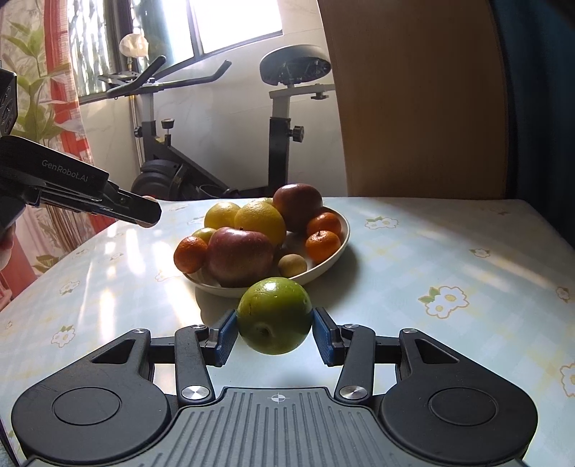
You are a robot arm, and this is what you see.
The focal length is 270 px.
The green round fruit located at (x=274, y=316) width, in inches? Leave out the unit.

1.5

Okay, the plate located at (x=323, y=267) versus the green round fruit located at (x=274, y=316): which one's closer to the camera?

green round fruit

